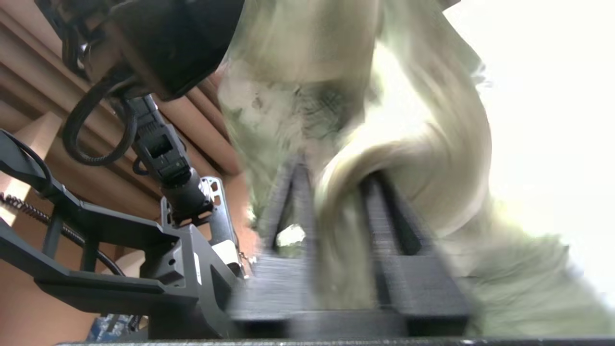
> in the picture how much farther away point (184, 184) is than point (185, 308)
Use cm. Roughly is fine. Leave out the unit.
31
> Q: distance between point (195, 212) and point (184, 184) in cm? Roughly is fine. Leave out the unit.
7
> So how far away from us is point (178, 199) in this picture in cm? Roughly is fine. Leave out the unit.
64
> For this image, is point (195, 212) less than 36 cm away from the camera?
nope
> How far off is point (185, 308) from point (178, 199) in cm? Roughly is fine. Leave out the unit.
37
